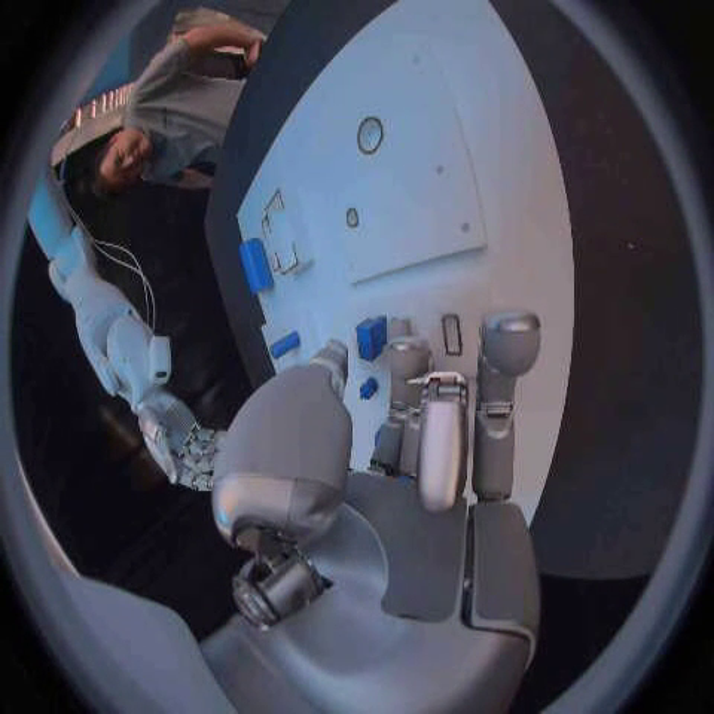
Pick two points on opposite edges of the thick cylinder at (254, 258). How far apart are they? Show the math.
Physical span ≈ 6.0 cm
Edges: (249, 240), (263, 292)
Span in the image = √((263 - 249)² + (292 - 240)²) = 54 px
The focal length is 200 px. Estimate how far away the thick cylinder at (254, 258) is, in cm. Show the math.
Distance = focal length × physical span / span in the image = 200 × 6.0 / 54 = 22.2 cm
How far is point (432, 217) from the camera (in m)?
0.11
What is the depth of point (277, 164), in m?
0.18
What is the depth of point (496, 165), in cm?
7.9
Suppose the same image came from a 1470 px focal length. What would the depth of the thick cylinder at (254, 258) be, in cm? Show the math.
Distance = focal length × physical span / span in the image = 1470 × 6.0 / 54 = 163.3 cm
